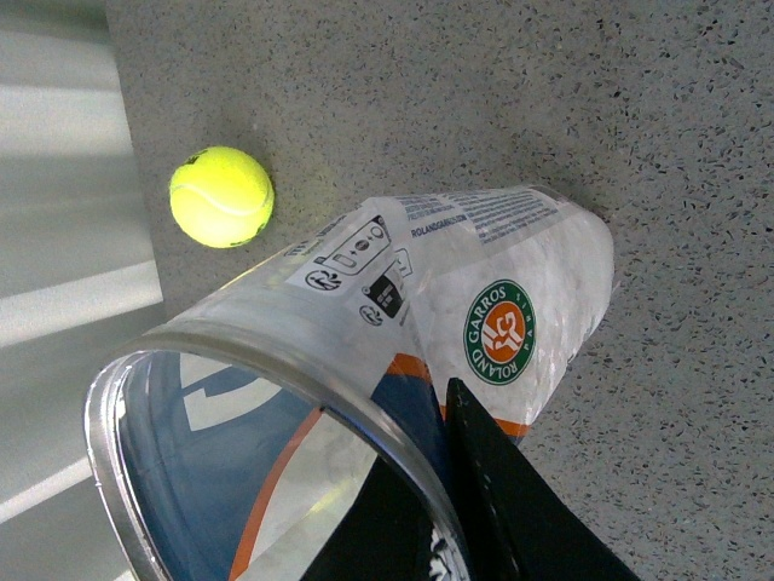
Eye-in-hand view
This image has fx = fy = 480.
<question>is the ball at (221, 193) thinner than 5in across
[A] Yes [B] No</question>
<answer>A</answer>
<question>Give the depth of the ball at (221, 193) relative to the camera.
[A] 8.0in [B] 18.8in [C] 12.2in [D] 5.2in</question>
<answer>C</answer>
